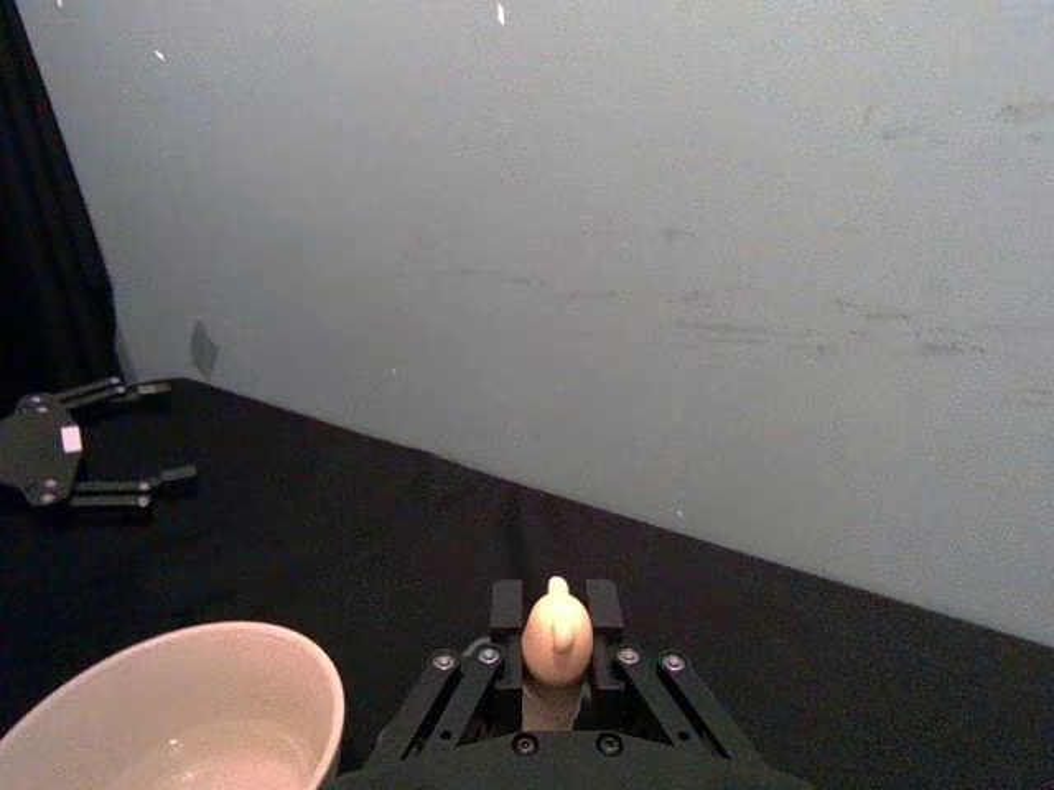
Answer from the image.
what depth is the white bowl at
about 0.303 m
